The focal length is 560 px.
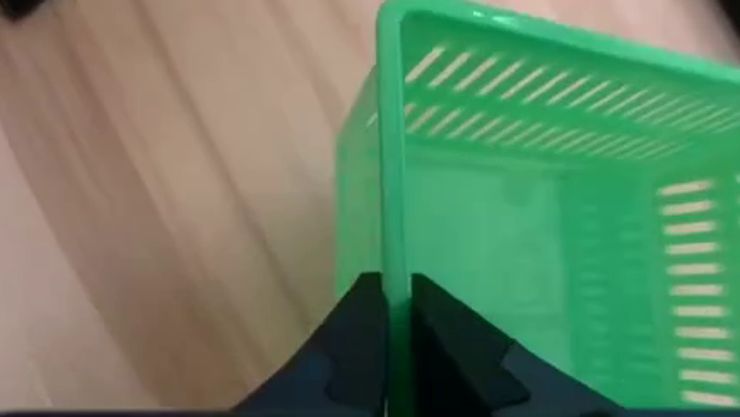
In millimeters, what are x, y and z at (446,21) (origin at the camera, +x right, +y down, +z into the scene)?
(15, -37, 110)

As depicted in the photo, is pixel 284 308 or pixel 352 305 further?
pixel 284 308

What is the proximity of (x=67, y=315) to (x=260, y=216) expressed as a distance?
6.1 cm

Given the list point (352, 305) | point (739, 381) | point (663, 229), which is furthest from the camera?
point (663, 229)

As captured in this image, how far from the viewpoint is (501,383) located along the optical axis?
2.54 inches

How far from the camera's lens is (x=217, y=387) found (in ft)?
0.520

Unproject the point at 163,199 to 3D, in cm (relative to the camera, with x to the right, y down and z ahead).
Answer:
(-6.2, -0.3, 16.4)

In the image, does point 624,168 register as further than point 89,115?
Yes

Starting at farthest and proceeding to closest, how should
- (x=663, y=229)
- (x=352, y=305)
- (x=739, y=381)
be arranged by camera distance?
(x=663, y=229)
(x=739, y=381)
(x=352, y=305)

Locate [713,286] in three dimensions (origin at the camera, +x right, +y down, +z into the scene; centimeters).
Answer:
(10.3, 2.3, 16.9)

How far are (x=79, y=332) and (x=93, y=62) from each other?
8.1 cm

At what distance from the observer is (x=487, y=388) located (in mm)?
64

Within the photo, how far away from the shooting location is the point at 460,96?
0.141 metres

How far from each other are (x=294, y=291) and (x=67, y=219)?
0.226 ft

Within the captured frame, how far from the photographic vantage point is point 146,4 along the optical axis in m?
0.174

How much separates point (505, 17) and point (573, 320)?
107 mm

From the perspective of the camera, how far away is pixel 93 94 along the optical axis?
0.163m

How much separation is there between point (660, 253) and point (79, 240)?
179 mm

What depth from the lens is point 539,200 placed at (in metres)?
0.181

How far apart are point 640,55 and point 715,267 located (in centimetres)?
8.0

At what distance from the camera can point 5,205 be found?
5.90 inches

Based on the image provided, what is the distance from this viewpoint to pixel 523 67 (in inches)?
5.03

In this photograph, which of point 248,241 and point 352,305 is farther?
point 248,241
